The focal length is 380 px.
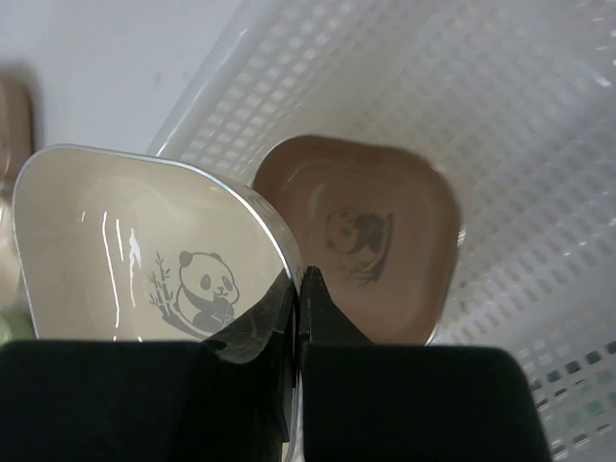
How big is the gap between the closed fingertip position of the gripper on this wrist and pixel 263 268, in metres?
0.024

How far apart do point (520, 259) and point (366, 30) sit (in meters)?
0.176

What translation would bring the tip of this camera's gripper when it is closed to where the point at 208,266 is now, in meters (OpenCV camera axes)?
(-0.046, -0.001, 0.030)

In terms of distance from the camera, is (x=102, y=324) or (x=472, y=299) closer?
(x=102, y=324)

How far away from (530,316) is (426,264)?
0.072 meters

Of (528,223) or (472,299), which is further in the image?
(472,299)

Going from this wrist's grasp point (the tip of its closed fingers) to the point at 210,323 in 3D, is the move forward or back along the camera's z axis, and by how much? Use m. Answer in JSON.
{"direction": "forward", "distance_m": 0.036}

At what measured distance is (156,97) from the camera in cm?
36.0

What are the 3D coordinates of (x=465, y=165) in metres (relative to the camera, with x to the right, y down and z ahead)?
(0.095, -0.041, 0.241)

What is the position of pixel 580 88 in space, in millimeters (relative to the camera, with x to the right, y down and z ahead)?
(148, -79, 209)

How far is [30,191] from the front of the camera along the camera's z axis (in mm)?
166

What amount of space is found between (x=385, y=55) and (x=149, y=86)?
9.32 inches

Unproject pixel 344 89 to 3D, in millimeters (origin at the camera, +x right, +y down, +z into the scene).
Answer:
(19, -95, 259)

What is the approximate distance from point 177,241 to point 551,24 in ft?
0.775

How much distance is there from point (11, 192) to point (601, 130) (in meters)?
0.620

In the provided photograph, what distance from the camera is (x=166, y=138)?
35.8cm

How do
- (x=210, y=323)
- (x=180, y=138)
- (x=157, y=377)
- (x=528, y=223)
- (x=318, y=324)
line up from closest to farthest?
(x=157, y=377), (x=318, y=324), (x=210, y=323), (x=528, y=223), (x=180, y=138)

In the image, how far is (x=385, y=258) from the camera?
0.253 m

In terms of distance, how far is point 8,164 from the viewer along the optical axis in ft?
1.499

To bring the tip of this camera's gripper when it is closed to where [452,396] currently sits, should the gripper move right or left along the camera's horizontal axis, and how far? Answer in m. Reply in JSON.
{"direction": "right", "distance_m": 0.017}

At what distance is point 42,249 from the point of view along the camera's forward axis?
0.182 meters

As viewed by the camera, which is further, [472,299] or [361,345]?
[472,299]

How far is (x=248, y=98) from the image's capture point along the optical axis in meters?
0.304

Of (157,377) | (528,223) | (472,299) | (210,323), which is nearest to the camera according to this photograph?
(157,377)

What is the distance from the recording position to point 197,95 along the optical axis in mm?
335

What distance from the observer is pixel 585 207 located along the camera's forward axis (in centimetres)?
21.4

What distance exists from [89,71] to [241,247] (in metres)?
0.360
